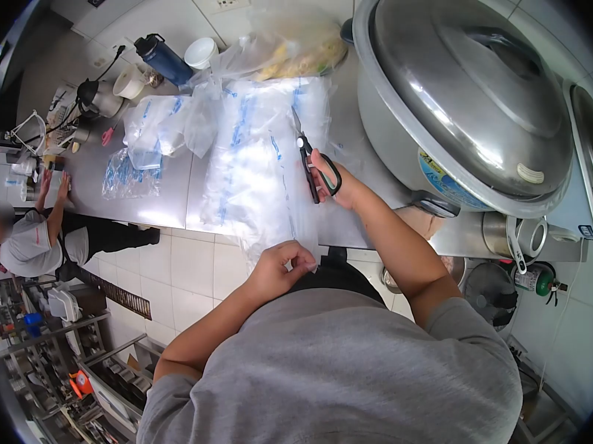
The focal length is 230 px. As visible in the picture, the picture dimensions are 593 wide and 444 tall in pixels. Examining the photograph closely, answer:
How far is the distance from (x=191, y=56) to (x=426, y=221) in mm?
800

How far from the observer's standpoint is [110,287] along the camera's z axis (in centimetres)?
171.8

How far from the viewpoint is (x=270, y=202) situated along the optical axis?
0.494 meters

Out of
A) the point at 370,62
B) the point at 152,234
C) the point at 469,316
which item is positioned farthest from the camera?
the point at 152,234

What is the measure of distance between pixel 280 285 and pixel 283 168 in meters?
0.226

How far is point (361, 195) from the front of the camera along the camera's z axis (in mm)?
382

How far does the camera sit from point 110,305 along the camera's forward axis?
1.718 metres

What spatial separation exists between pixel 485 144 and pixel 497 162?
2.7 cm

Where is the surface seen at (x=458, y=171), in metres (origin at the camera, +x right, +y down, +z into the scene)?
(0.187, -0.060, 0.210)

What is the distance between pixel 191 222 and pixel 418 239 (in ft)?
1.780

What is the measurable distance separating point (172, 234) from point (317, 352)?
166.7cm

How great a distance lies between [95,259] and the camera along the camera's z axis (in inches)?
68.34

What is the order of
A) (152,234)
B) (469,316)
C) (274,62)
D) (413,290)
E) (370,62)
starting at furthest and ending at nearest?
(152,234)
(274,62)
(413,290)
(370,62)
(469,316)

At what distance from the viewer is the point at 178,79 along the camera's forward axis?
1.800 ft

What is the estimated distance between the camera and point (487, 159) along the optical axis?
0.181 m

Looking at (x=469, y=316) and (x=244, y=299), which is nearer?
(x=469, y=316)

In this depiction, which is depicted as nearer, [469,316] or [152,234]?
[469,316]

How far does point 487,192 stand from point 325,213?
33.6 cm

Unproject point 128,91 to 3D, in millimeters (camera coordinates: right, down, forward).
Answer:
(-620, -489, 564)

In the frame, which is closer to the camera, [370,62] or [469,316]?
[469,316]

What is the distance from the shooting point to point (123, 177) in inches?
23.90

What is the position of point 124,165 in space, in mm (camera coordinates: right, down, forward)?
(-595, -202, 606)

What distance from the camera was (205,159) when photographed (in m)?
0.553
